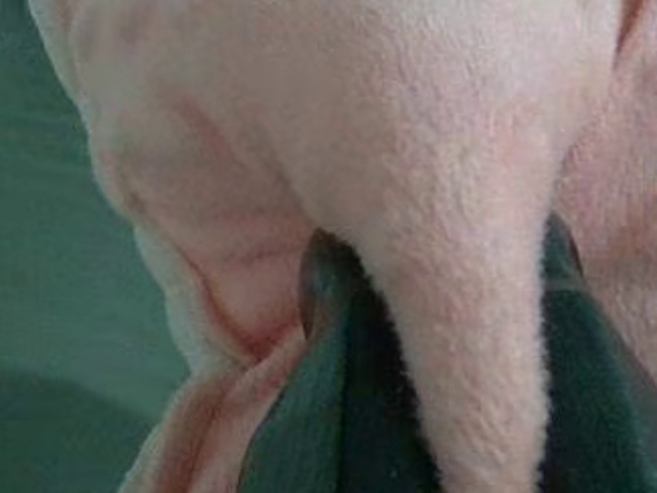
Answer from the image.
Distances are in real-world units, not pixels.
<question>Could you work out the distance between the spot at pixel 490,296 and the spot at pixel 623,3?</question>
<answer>Roughly 0.075 m</answer>
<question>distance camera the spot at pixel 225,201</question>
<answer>Roughly 0.115 m</answer>
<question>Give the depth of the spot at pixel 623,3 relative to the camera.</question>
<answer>Roughly 0.117 m</answer>
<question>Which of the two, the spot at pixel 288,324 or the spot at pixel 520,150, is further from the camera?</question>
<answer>The spot at pixel 288,324</answer>
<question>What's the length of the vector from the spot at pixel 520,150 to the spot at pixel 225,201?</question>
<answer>Roughly 0.054 m</answer>
